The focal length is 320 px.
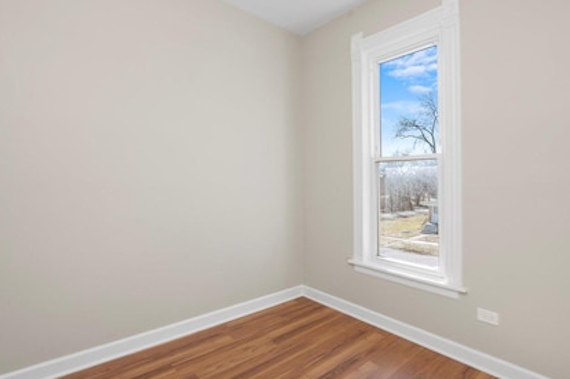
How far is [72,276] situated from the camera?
89.5 inches

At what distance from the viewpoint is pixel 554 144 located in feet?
5.62

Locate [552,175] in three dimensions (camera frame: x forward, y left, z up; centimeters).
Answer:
(172, -159, 8)

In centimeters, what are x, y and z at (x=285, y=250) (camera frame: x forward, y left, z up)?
(344, -4, -65)

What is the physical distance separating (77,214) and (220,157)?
116 centimetres

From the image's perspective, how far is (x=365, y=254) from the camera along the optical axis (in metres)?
2.93

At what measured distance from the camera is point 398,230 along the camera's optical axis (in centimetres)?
277

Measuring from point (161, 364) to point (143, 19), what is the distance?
2.55m

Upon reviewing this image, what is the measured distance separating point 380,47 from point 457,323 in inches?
90.8

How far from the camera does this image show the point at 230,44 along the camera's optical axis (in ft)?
9.76

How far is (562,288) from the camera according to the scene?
1.71 meters

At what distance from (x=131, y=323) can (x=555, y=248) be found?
115 inches

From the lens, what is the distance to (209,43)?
2.85 metres

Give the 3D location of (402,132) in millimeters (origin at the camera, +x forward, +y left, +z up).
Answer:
(2692, -1059, 502)

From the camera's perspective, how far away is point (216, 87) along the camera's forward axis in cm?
290

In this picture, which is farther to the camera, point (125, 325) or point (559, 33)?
point (125, 325)

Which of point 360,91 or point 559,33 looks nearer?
point 559,33

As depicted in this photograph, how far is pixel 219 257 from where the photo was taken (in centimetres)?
296

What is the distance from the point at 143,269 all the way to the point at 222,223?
73 centimetres

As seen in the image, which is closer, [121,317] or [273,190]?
[121,317]

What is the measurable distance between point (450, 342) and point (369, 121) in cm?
193

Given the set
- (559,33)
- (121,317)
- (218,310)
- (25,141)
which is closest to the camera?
(559,33)

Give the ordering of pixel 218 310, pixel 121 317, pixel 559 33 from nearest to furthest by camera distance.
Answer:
pixel 559 33
pixel 121 317
pixel 218 310
